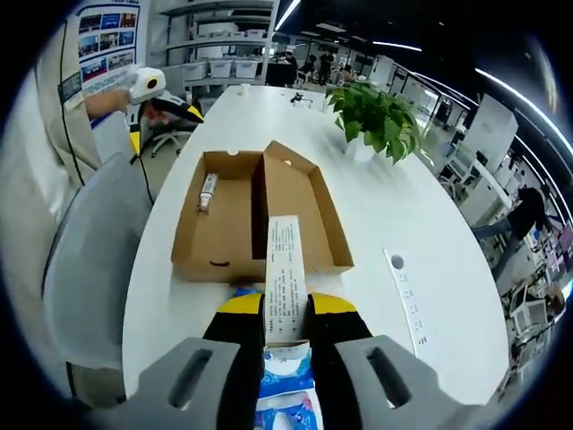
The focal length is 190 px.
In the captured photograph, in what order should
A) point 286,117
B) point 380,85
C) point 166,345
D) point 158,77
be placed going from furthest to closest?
point 380,85 → point 286,117 → point 158,77 → point 166,345

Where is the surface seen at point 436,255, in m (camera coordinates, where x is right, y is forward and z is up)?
(0.445, 0.421, -0.131)

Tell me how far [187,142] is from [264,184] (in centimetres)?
43.8

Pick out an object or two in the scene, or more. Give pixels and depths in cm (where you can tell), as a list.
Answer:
- printed strip (407, 296): 33.2 cm
- blue pack (284, 394)
- grey chair (85, 260)
- printed pack (284, 269): 13.0 cm
- box (228, 233): 37.8 cm
- plant (376, 116): 49.9 cm

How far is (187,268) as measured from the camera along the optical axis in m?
0.250

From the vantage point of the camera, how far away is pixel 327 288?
332 mm

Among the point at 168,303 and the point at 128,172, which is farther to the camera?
the point at 128,172

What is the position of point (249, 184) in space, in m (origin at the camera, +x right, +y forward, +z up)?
(-0.100, 0.489, 0.073)

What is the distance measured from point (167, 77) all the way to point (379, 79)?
6.225 m

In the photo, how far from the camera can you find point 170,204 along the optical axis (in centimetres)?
40.2

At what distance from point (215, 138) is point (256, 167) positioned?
30.1cm

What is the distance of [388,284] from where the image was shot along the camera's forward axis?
34.9 centimetres

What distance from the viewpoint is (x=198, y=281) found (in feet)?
0.965

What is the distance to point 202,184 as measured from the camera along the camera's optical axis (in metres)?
0.426

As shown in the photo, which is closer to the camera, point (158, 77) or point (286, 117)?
point (158, 77)

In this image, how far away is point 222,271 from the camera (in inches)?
10.49

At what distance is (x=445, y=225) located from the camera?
52.5cm

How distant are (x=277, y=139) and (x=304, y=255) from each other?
51.9cm
